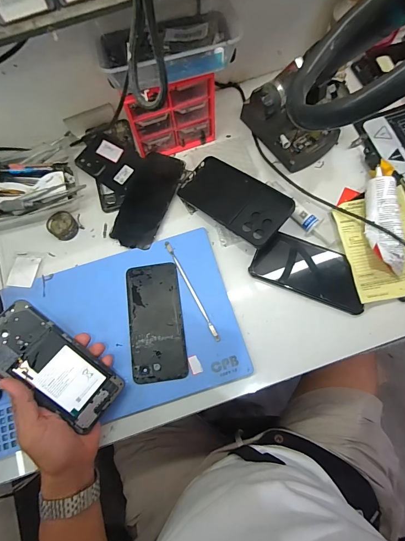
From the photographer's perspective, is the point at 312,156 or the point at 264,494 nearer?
the point at 264,494

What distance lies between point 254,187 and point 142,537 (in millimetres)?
548

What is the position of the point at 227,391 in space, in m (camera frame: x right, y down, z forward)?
(0.033, 0.159, 0.402)

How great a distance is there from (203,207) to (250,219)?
79mm

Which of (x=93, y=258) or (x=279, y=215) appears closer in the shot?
(x=279, y=215)

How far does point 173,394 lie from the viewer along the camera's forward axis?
1.306 ft

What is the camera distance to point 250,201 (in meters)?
0.441

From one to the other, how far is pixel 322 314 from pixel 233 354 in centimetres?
13.2

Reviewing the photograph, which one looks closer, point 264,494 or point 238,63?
point 264,494

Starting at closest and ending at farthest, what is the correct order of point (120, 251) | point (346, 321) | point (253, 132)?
point (346, 321), point (120, 251), point (253, 132)

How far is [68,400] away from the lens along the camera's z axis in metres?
0.357

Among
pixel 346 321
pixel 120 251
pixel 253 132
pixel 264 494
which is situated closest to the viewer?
pixel 264 494

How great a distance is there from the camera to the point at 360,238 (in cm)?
44.6

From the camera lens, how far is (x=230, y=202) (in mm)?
454

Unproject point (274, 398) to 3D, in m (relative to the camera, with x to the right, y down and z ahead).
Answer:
(0.245, 0.434, 1.031)

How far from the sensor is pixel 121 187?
49.2 centimetres

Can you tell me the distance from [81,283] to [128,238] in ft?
0.311

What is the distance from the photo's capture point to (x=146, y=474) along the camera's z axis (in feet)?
1.703

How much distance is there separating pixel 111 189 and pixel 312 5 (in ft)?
1.391

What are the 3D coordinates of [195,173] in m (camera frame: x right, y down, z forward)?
(-0.011, -0.150, 0.493)

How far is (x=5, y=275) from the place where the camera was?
1.518 ft

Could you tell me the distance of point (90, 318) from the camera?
17.01 inches

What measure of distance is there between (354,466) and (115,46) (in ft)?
2.341
